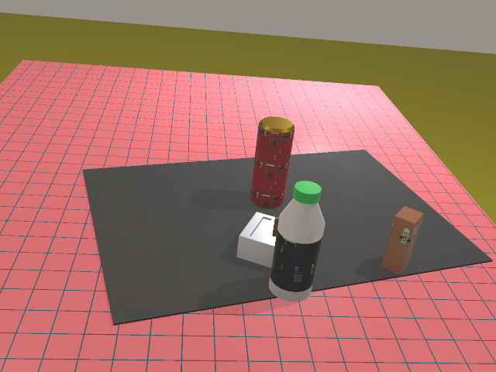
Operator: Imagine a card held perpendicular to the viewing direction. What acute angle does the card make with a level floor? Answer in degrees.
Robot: 61 deg.
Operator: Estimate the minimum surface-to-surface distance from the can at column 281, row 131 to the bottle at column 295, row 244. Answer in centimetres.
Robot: 15.1 cm.
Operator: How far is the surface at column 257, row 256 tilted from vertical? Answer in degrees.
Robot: 0 deg.
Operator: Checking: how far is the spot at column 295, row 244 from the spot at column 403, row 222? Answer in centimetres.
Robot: 16.4 cm.
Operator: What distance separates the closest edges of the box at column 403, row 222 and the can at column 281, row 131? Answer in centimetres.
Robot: 18.1 cm.
